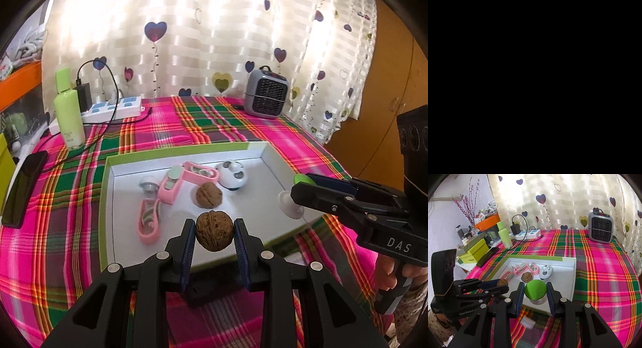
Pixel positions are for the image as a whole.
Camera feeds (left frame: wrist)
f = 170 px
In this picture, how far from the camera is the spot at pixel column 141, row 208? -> about 15.6 centimeters
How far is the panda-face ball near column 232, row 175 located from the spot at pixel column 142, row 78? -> about 41.1 centimeters
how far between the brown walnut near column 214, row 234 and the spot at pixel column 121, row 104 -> about 36.1 centimeters
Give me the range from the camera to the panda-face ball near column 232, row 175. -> about 21.1 centimeters
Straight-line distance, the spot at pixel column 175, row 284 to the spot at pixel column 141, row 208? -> about 11.0 centimeters
